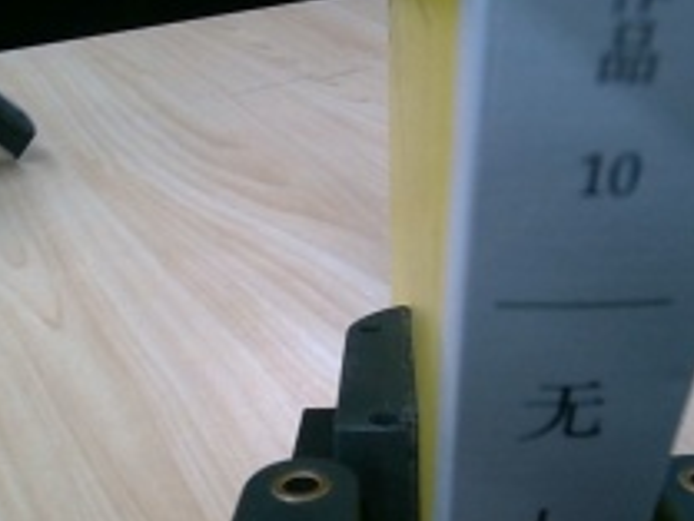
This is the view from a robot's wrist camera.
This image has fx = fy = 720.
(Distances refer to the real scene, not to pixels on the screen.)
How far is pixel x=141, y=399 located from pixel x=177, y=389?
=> Around 1.2 cm.
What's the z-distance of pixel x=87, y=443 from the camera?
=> Pixel x=87, y=443 sits about 23.2 cm away.
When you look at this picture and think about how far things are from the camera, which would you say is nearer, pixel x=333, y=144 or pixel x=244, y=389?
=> pixel x=244, y=389
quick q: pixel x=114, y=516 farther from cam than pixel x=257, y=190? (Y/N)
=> N.
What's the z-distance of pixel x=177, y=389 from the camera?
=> The depth is 25.1 cm.
